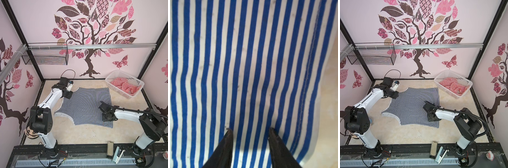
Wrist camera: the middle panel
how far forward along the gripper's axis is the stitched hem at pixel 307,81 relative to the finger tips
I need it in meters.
~0.02 m
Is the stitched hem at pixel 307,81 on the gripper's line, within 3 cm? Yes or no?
No
